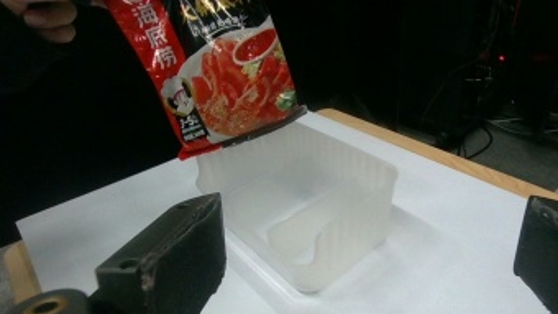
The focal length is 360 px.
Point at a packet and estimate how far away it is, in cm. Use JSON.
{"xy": [212, 69], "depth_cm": 34.8}
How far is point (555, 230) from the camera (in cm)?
7.8
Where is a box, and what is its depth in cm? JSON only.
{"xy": [356, 214], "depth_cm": 33.8}
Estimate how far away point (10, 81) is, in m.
0.334
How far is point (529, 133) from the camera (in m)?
1.830
